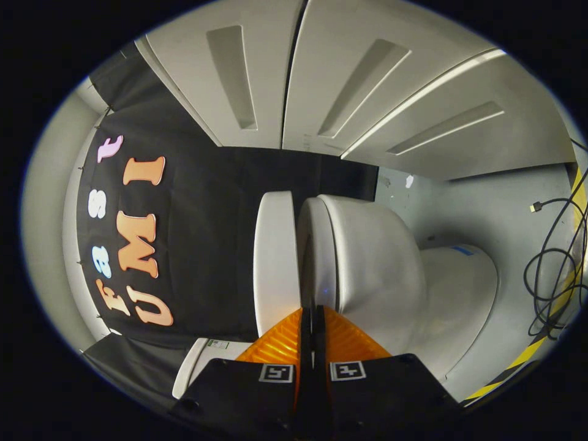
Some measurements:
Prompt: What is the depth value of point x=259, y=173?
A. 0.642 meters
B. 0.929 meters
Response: B.

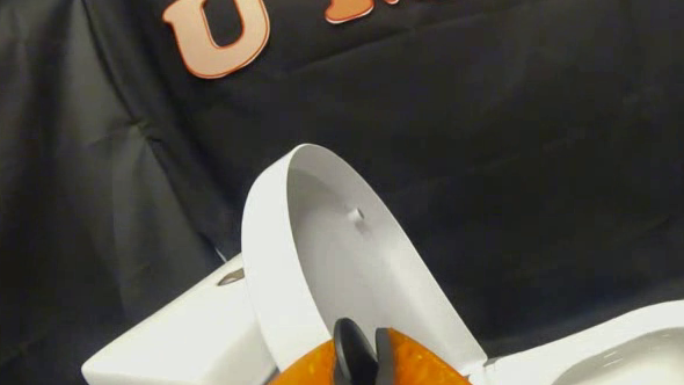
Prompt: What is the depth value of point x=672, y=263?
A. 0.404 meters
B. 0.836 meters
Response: B.

